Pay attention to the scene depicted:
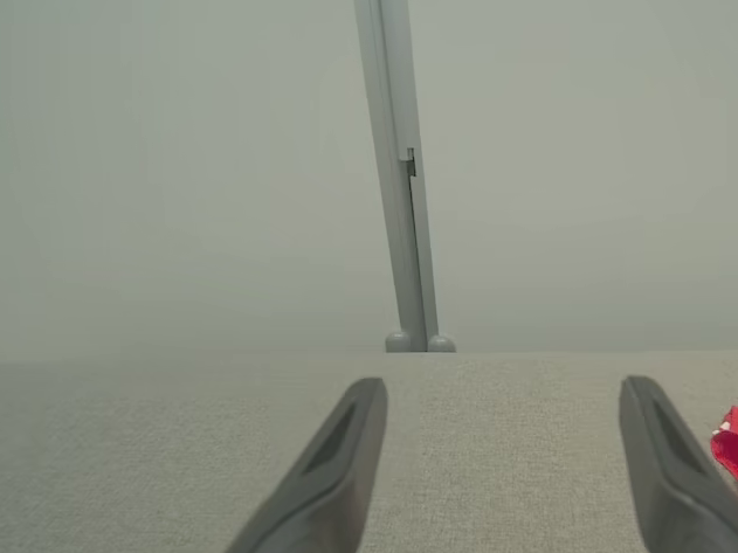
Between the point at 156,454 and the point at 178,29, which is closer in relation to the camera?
the point at 156,454

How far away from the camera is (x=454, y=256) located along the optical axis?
78.4 cm

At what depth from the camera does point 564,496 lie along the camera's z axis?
1.021ft

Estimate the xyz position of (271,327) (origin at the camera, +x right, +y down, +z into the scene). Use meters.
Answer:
(-0.143, 0.079, 0.919)

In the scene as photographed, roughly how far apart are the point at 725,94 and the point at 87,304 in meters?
0.942

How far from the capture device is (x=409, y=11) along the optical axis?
0.693 m

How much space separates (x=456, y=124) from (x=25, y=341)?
2.588ft

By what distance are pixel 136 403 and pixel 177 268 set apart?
444 millimetres

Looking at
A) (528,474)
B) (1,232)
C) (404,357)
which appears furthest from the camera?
(1,232)

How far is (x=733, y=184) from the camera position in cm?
64.1

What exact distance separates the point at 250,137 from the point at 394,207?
201mm

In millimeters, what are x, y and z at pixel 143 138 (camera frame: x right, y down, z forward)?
(-289, -178, 858)

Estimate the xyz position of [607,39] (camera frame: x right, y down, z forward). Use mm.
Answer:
(264, -267, 635)

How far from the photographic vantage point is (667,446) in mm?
79

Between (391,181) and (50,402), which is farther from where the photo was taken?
(391,181)

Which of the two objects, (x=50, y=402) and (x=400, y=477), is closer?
(x=400, y=477)

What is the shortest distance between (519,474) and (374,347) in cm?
55.7

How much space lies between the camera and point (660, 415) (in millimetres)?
86

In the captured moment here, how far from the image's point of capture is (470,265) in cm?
78.1

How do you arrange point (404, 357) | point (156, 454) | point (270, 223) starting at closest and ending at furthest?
point (156, 454), point (404, 357), point (270, 223)

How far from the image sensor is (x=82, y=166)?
89.9 cm

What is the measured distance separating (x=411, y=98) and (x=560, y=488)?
53.5cm

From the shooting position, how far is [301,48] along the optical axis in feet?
2.480
